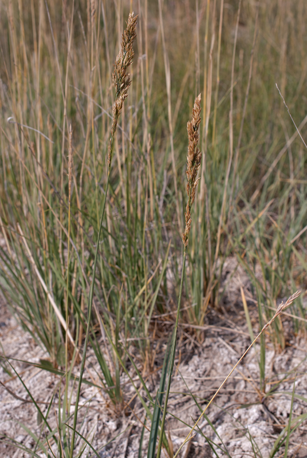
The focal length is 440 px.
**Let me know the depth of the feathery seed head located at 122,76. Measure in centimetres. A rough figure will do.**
Depth: 35 cm.

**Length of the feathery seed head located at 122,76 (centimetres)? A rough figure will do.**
Estimated 12 cm.

